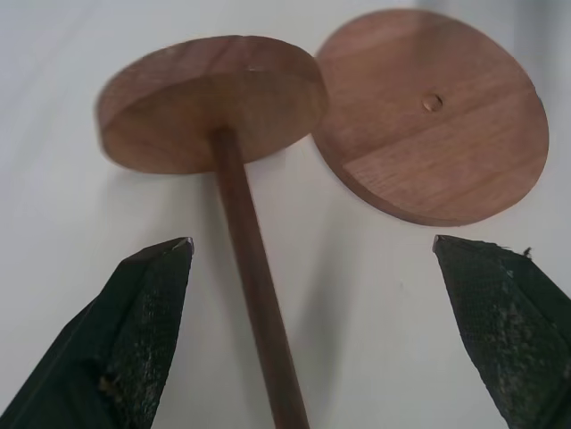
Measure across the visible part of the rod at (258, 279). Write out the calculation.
Real size ~ 1.1 cm
Opposite edges: (242, 284), (271, 276)
Size in pixels = sqrt((271 - 242)**2 + (284 - 276)**2) = 30 px
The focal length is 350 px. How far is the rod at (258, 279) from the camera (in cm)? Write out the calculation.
Depth = focal length * real size / size in pixels = 350 * 1.1 / 30 = 12.8 cm
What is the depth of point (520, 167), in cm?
18.8
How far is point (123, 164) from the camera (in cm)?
15.0
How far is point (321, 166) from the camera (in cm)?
18.7
